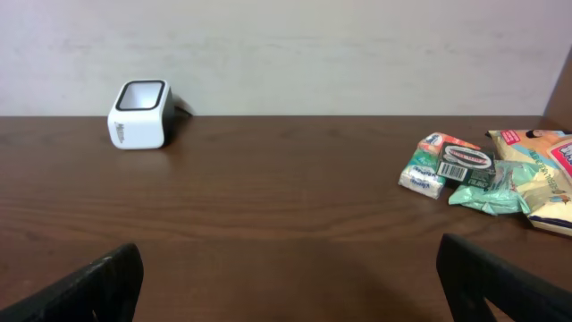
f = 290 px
Q: After a 80 centimetres push forward along its pointing axis, is the end effector still shy of the white barcode scanner @ <141, 114>? Answer yes or no.
A: no
Q: how far ahead of the gripper tips is the black-and-white barcode label @ <451, 171> along its axis
(in centimetres) Just the number.
A: 26.0
Q: Looking at the image, is the black-and-white barcode label @ <451, 171> situated on the gripper's left or right?
A: right
Q: How big is the sideways gap from the hand to the white barcode scanner @ <141, 114>, and which way? (in centimetres)
A: 23.0 to the left
